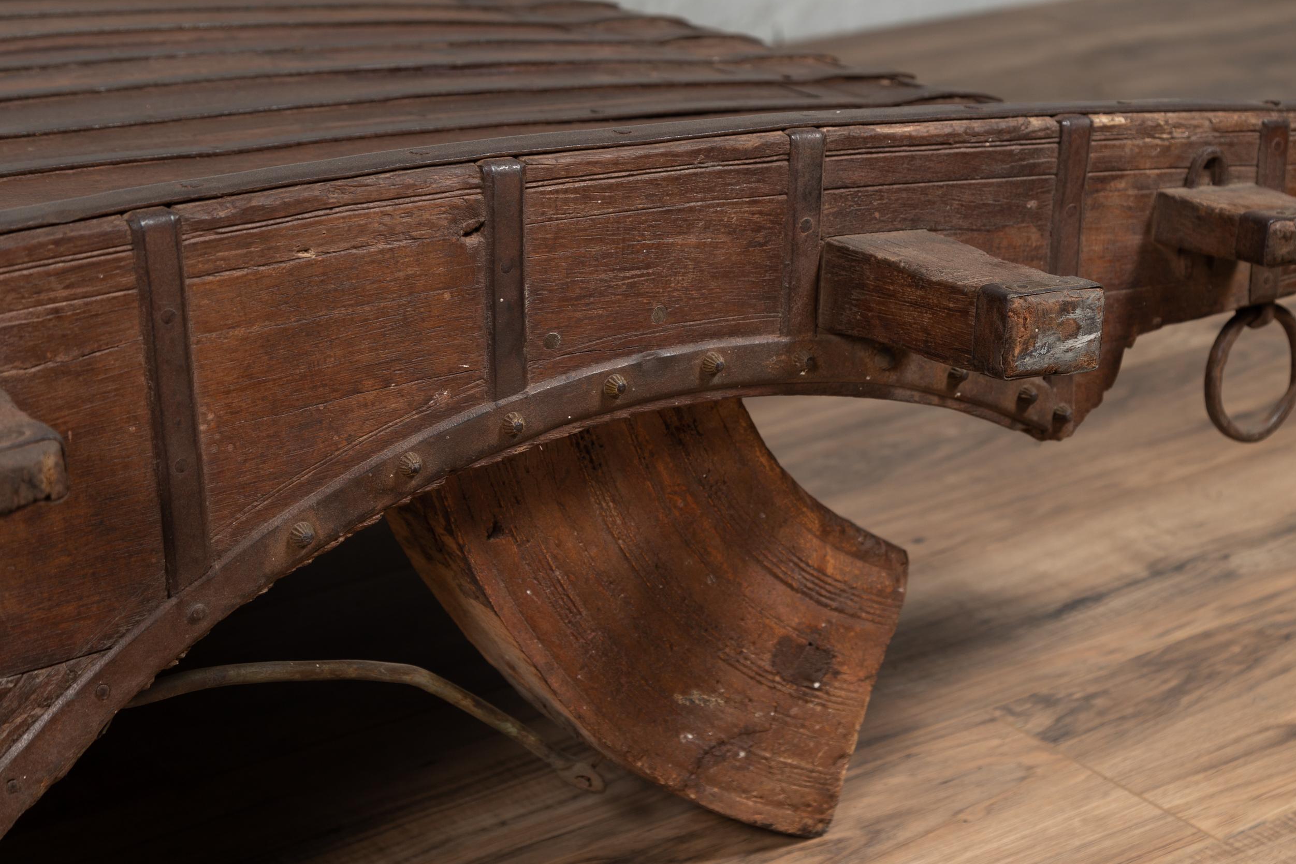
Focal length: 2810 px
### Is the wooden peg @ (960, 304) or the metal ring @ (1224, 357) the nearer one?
wooden peg

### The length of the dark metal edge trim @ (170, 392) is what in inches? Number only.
5.4

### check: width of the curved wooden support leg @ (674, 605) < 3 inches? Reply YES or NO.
NO

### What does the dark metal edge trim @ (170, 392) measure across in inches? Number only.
0.6

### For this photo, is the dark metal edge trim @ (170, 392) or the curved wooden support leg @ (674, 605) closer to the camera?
dark metal edge trim

